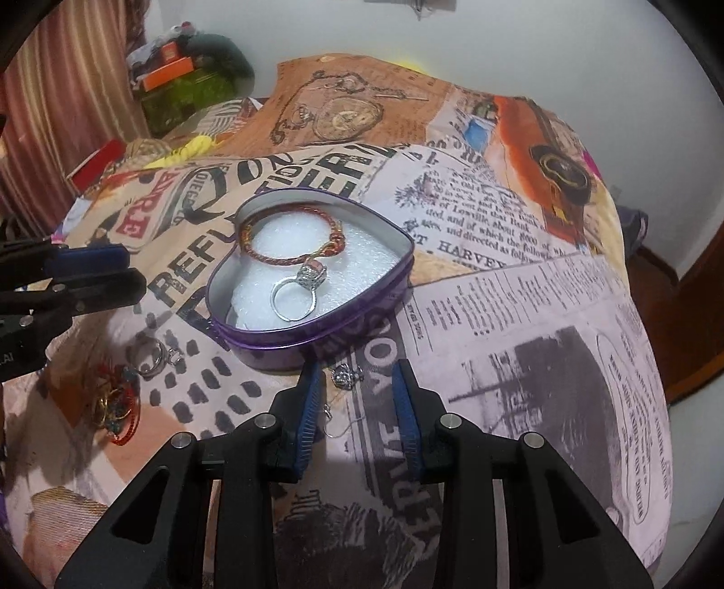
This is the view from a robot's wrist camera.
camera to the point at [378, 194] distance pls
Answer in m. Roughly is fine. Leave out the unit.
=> 0.20
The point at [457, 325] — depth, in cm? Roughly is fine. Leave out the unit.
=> 14
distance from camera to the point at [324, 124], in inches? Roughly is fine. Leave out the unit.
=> 17
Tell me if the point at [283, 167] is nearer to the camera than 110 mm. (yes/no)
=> no
